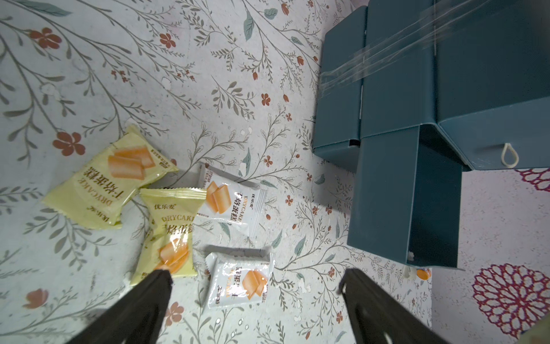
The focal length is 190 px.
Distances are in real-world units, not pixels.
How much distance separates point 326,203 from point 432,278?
0.630 metres

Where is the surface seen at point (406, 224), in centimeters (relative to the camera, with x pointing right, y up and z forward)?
(13.5, -4.7, 17.9)

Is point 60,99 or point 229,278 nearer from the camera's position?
point 60,99

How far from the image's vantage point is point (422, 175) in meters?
0.325

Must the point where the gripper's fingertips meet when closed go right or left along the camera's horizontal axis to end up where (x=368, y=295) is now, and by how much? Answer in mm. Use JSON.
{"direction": "right", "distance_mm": 43}

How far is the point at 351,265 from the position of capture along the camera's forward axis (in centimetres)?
34.1

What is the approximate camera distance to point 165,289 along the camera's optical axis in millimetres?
91

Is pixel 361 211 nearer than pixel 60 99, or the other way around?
pixel 60 99

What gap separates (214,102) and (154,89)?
0.060 metres

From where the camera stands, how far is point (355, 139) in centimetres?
24.4

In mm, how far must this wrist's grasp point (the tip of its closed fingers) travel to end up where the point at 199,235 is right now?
123

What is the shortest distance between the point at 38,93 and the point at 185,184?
0.400 feet

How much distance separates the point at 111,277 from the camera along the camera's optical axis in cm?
15.7

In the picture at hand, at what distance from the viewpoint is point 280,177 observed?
26.4 cm

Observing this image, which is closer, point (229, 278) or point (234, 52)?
point (229, 278)

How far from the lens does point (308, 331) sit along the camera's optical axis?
270mm

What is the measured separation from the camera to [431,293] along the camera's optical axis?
2.062 feet

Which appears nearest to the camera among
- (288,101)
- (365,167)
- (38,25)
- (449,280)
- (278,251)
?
(38,25)

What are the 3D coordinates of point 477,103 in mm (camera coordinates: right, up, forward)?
(180, 52, 160)

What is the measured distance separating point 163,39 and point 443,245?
44.1 centimetres

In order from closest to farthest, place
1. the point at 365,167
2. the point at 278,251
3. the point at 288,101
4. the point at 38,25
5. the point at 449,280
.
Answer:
the point at 38,25 → the point at 365,167 → the point at 278,251 → the point at 288,101 → the point at 449,280

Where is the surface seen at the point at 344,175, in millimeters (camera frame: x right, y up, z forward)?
(151, -9, 350)

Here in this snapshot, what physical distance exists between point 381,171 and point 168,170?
215 mm

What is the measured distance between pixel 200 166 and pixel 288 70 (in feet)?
0.633

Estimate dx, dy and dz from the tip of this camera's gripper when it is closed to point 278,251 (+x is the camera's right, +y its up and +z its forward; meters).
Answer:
(0.021, -0.049, 0.157)

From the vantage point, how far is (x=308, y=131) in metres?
0.303

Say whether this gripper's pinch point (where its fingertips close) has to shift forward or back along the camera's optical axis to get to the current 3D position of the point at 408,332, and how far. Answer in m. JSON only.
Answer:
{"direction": "back", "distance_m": 0.038}
